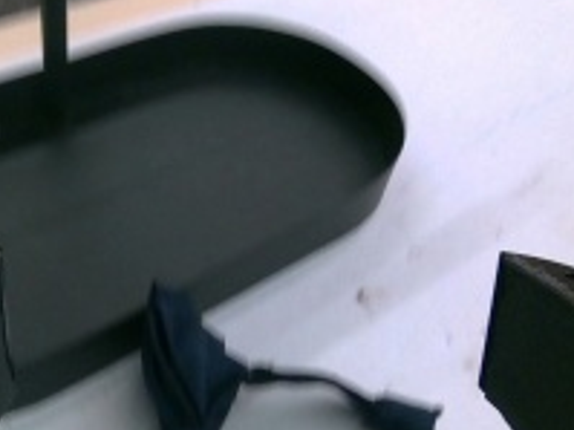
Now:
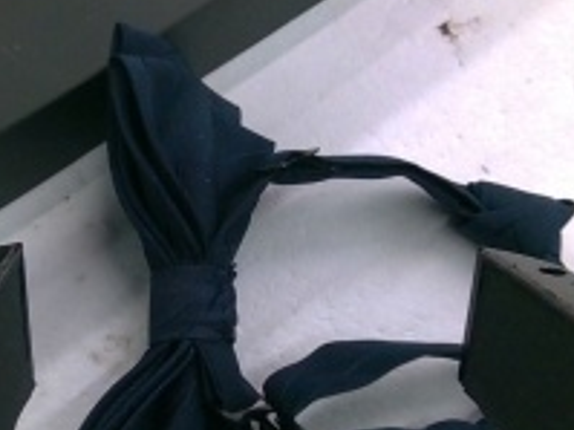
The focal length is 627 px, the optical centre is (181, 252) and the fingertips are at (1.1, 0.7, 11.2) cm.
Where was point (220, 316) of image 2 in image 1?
out of view
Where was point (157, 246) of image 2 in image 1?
[168, 419]
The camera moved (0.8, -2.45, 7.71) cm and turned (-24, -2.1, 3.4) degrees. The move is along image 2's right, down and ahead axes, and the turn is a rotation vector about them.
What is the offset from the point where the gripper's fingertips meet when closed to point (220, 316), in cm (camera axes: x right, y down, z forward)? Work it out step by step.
Same point in image 1: out of view, so can't triangulate
Depth by eye ≈ 11.9 cm
Right of the camera = (x − centre x) × depth ÷ focal length = (220 − 181) × 11.9 ÷ 627 = 0.7 cm
Down from the camera = (y − centre y) × depth ÷ focal length = (316 − 252) × 11.9 ÷ 627 = 1.2 cm
Offset = (right, down, depth) − fingertips = (0.7, 1.2, 11.9) − (1.1, 0.7, 11.2) = (-0.4, 0.5, 0.7) cm
Would the fingertips close on that exact spot? yes
